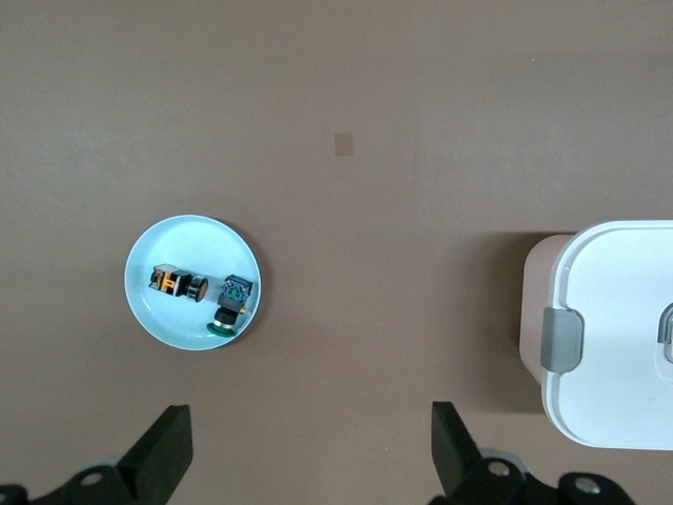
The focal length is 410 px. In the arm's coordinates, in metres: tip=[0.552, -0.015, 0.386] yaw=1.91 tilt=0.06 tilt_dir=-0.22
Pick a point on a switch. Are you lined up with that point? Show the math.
Switch: at (176, 282)
Spot straight below the gripper: (341, 262)
Error right in the image ≈ -0.214 m
Error up in the image ≈ -0.017 m
Image right, in the arm's axes = (cos(yaw), sin(yaw)) = (cos(1.91), sin(1.91)) = (-0.333, 0.943)
Image up, in the arm's axes = (-sin(yaw), cos(yaw)) = (-0.943, -0.333)
Move = error right · image right + error up · image up = -0.214 · (-0.333, 0.943) + (-0.017) · (-0.943, -0.333) = (0.087, -0.196) m
New position = tip + move = (0.552, -0.015) + (0.087, -0.196) = (0.639, -0.211) m
Length of the move = √(0.087² + (-0.196)²) = 0.214 m
Lined up (within 0.02 m)? 0.214 ≥ 0.02, so no
